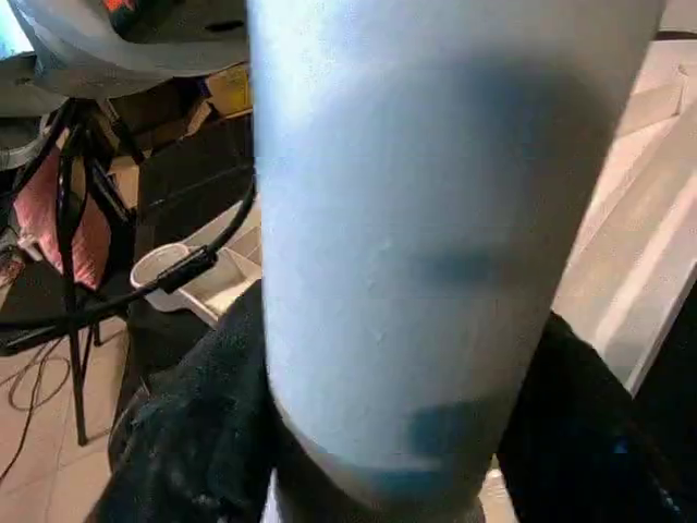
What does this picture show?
A large pale, whitish-blue cylindrical object fills the middle of a close-up view, with dark shapes on either side of it and a cluttered room with cables, a black metal frame and a tiled floor behind.

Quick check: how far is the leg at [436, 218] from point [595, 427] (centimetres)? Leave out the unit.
4.2

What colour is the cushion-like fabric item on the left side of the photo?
Pink

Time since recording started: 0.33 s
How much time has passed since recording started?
0.33 s

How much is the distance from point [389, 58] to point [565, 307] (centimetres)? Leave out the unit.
22.5

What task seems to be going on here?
Possibly holding or handling an object; unclear

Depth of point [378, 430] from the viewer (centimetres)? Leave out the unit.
6.3

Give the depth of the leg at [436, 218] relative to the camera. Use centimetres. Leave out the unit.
4.7

